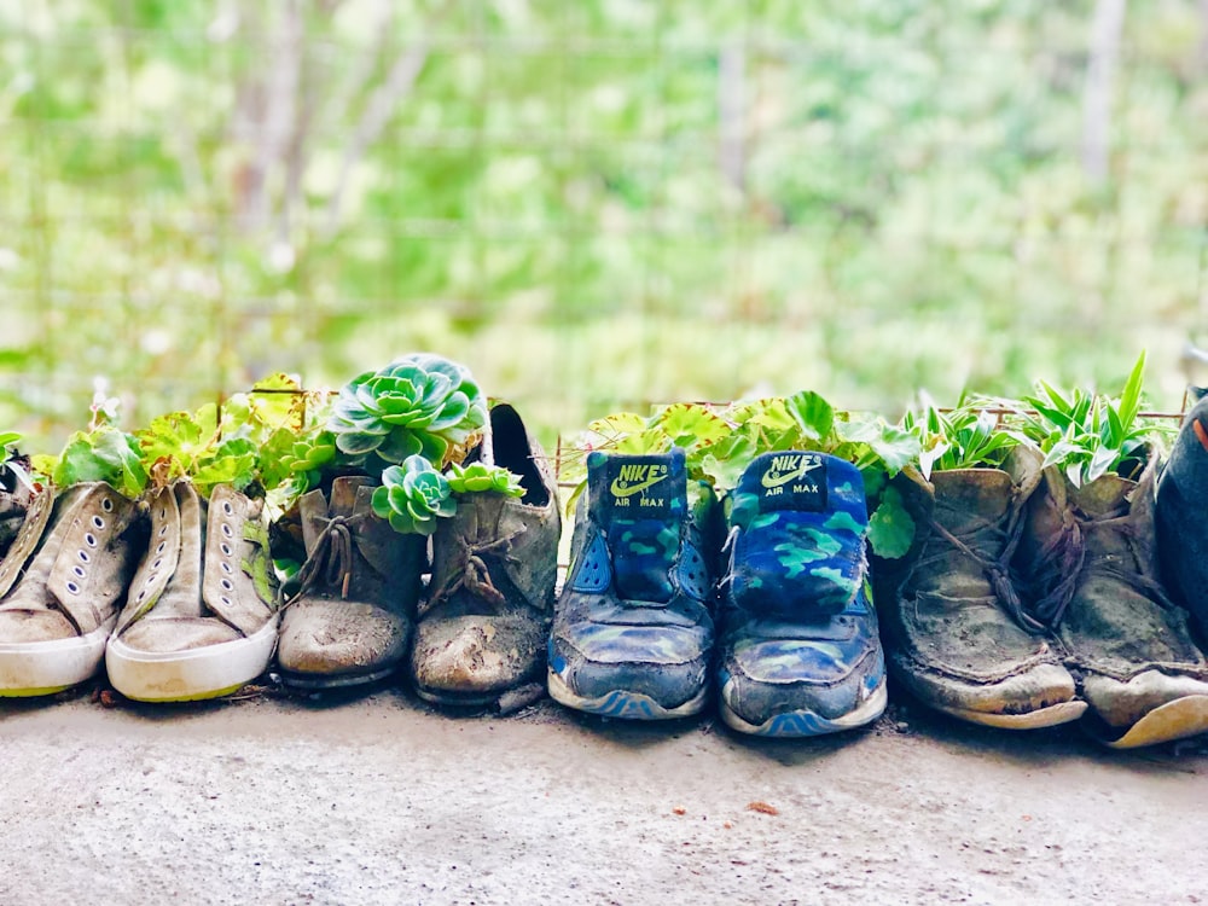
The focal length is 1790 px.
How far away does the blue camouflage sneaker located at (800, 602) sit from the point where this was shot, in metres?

About 1.003 m.

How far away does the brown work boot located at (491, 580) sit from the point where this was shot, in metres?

About 1.059 m.

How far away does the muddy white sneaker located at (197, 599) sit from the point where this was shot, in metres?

About 1.035 m.

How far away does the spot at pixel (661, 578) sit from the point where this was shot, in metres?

About 1.025 m.

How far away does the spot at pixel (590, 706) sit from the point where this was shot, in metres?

About 0.988 m.

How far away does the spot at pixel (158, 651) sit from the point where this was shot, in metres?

About 1.001 m.

